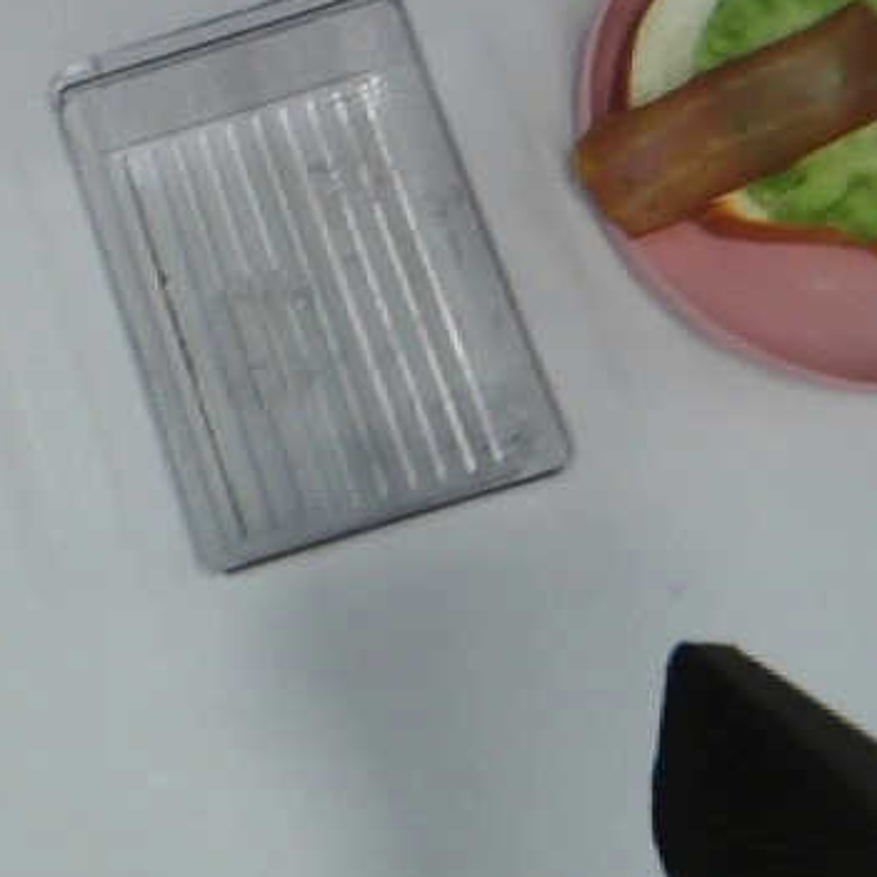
gap between jaw tips and the plate at x=848, y=318? 39.9 centimetres
